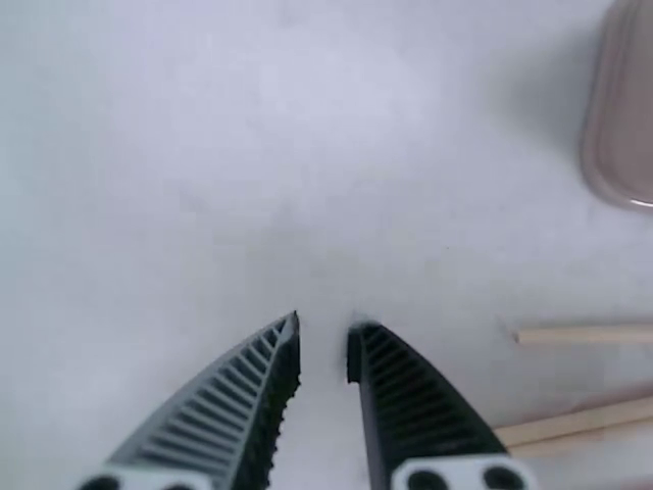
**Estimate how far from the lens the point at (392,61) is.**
13.8 cm

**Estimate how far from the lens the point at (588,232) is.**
14.4 cm

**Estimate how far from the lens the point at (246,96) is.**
13.9 cm

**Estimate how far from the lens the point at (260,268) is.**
14.3 cm

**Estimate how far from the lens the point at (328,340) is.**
14.5 cm

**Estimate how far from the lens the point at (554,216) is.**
14.3 cm

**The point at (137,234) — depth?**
14.2 cm

